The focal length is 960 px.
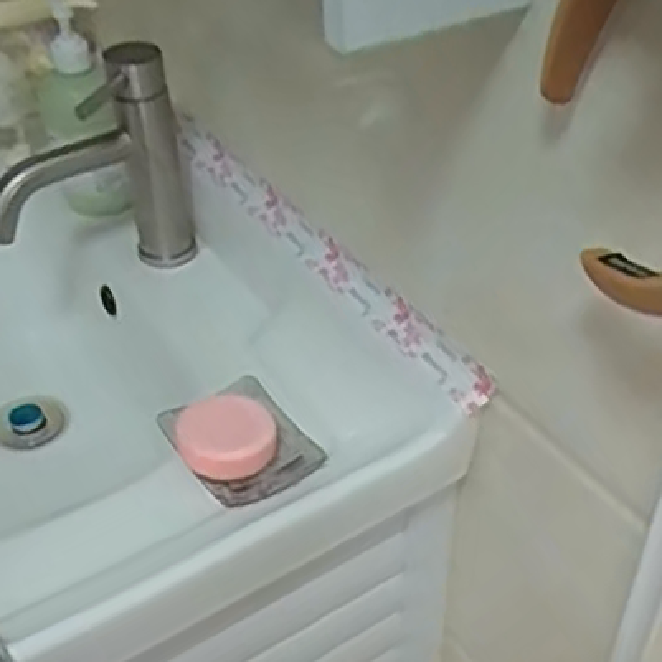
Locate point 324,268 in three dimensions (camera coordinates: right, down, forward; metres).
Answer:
(-0.004, -0.047, 0.749)

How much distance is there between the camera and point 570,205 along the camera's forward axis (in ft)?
1.666

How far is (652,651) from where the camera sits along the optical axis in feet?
1.853

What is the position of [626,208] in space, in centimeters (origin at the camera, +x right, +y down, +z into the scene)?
(14.6, -6.0, 47.3)

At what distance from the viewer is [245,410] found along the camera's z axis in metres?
0.676

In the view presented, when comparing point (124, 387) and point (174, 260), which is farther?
point (124, 387)

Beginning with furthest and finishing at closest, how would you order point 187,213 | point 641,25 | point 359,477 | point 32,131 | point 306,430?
point 32,131 > point 187,213 > point 306,430 > point 359,477 > point 641,25

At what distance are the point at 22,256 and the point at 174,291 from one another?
14.5 cm

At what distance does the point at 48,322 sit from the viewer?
1.053 meters

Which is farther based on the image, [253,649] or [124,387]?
[124,387]

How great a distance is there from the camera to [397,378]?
0.675m

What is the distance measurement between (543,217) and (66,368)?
72.6 cm

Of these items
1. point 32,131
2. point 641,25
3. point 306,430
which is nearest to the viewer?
point 641,25

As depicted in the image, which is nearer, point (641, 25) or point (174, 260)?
point (641, 25)

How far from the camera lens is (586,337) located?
1.756ft

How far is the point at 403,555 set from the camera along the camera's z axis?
0.724 meters

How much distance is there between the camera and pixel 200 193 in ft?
2.856

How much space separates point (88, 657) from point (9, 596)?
0.085 meters

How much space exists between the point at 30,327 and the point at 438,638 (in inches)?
21.56

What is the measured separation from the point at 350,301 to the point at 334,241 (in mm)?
47

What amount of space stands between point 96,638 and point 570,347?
0.319m

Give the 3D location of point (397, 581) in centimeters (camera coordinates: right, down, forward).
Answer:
(5.2, 19.8, 74.5)

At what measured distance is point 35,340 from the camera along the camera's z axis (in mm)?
1075
